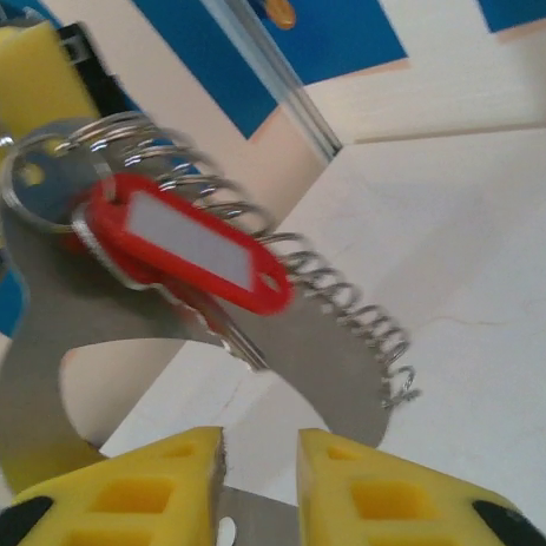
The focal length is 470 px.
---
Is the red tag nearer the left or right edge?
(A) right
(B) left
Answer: B
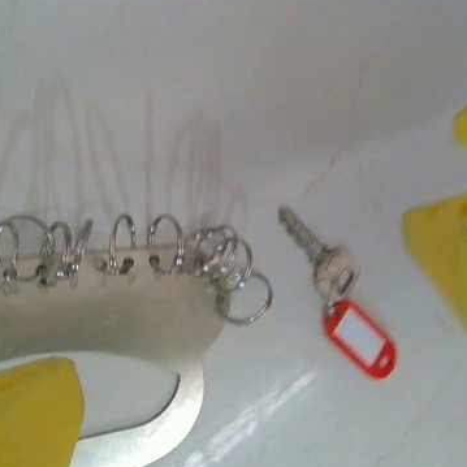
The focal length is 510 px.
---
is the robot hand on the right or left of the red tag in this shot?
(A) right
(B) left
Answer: B
